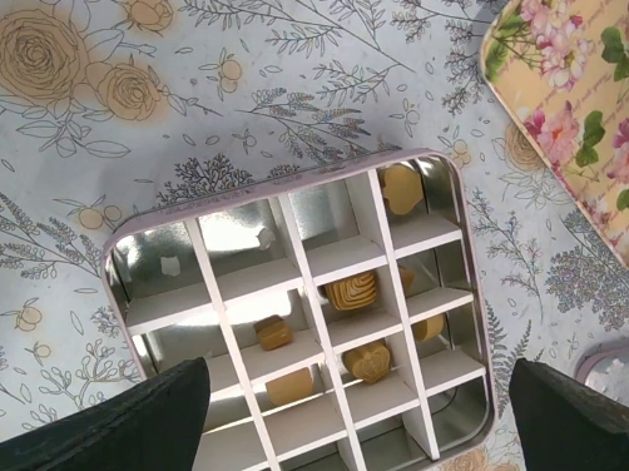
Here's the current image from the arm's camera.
how much further forward from fingertips to the flowered tray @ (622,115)
In centimeters, please. Number only.
=> 25.3
how much do we shift the wrist sideways to center the fingers on the flowered tray
In centimeters, please.
=> right 17.5
